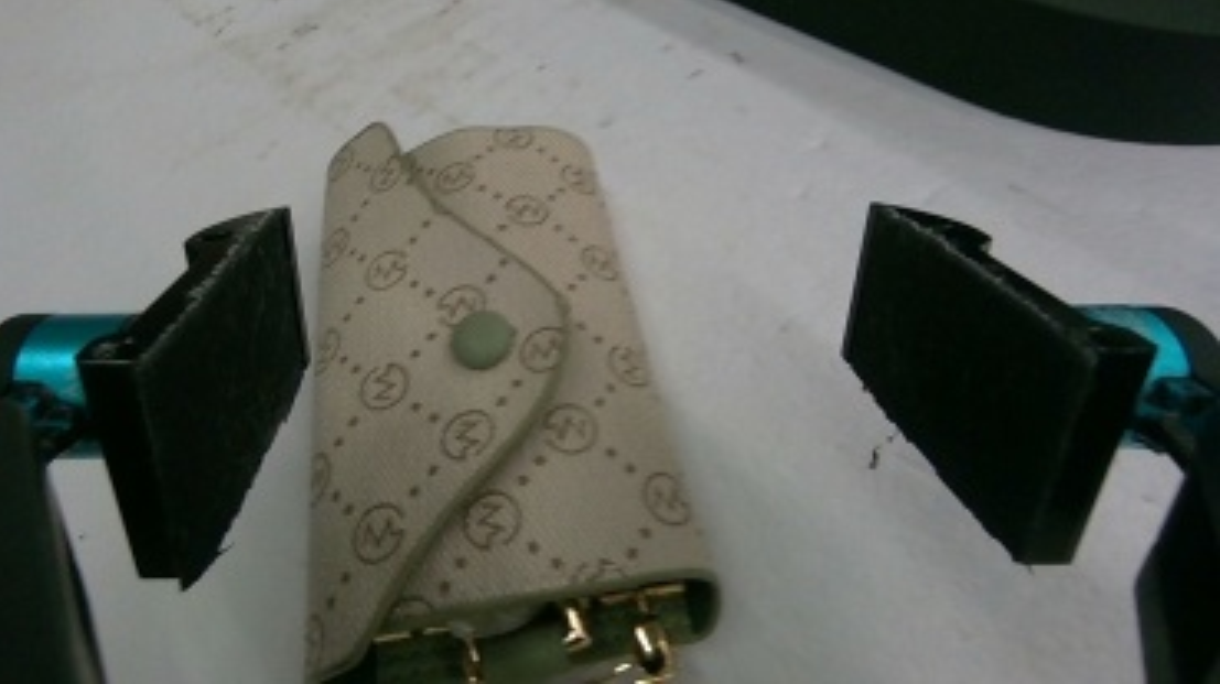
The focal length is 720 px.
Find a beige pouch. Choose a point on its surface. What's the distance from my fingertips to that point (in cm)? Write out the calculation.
Where the fingertips would meet: pixel (574, 328), depth ~ 11.2 cm
Beige pouch: pixel (510, 560), depth ~ 10.0 cm
Ahead = object depth - fingertip depth = 10.0 - 11.2 = -1.2 cm
Right of the fingertips ~ -1.0 cm
Down from the fingertips ~ 3.1 cm
Straight-line distance = sqrt(ahead**2 + right**2 + down**2) = sqrt((-1.2)**2 + (-1.0)**2 + 3.1**2) = 3.5 cm
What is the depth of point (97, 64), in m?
0.236
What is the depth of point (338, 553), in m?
0.104
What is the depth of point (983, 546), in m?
0.119
